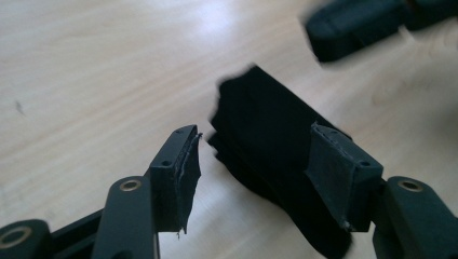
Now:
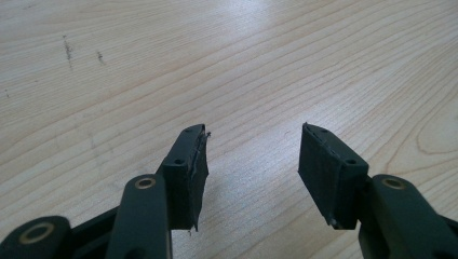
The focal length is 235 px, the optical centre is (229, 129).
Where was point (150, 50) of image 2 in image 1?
[69, 96]
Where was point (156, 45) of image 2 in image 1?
[74, 92]
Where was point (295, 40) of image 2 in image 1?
[202, 79]
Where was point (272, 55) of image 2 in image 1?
[180, 95]
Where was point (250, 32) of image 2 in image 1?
[162, 74]
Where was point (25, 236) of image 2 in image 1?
on the gripper
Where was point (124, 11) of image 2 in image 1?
[47, 59]
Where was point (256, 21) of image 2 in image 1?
[169, 62]
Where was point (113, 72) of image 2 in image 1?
[31, 121]
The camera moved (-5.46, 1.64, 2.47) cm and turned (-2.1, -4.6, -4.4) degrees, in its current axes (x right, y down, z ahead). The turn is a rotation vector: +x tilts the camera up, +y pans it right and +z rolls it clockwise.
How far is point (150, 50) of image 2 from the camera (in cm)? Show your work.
Same point in image 1: (69, 96)
Lens distortion: small
With the camera's turn undone = (69, 96) rotated by (2.1, 4.6, 4.4) degrees = (97, 78)
Parallax in x = 97 - 150 = -53 px
Pixels from centre = 97 - 229 = -132 px
Depth = (focal length × move right - pixels from centre × move ahead) / parallax = (235 × (-5.46) - (-132) × 2.47) / (-53) = (-1283.1 - (-326.04)) / (-53) = -957.06 / (-53) = 18.1 cm
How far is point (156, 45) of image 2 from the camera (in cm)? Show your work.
Same point in image 1: (74, 92)
Lens distortion: small
With the camera's turn undone = (74, 92) rotated by (2.1, 4.6, 4.4) degrees = (102, 74)
Parallax in x = 102 - 156 = -54 px
Pixels from centre = 102 - 229 = -127 px
Depth = (focal length × move right - pixels from centre × move ahead) / parallax = (235 × (-5.46) - (-127) × 2.47) / (-54) = (-1283.1 - (-313.69)) / (-54) = -969.41 / (-54) = 18.0 cm
